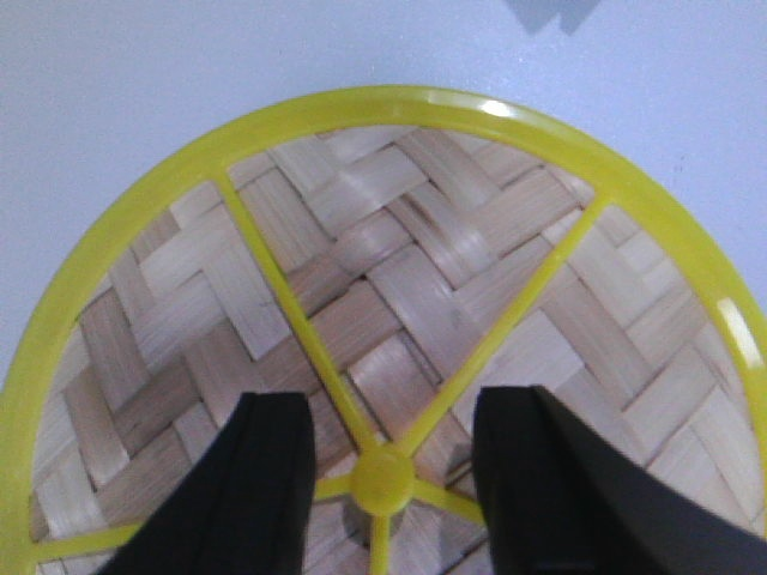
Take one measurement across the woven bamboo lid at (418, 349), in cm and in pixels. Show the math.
Physical size ≈ 17.2 cm
Edge pixels: (65, 349), (728, 349)
Apparent size = 728 − 65 = 663 px
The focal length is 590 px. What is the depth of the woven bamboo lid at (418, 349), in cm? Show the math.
Distance from the camera = focal length × physical size ÷ apparent size = 590 × 17.2 ÷ 663 = 15.3 cm
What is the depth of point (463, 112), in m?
0.169
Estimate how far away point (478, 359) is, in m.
0.144
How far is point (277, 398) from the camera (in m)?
0.109
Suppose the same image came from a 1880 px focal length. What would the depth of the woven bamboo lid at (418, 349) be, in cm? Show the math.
Distance from the camera = focal length × physical size ÷ apparent size = 1880 × 17.2 ÷ 663 = 48.8 cm
